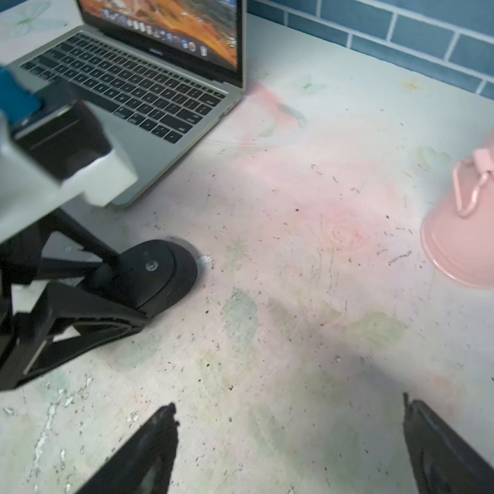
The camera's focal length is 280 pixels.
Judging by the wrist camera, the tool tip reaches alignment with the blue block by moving up.
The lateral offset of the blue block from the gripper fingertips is 12 cm to the left.
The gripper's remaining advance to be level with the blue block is 7 cm.
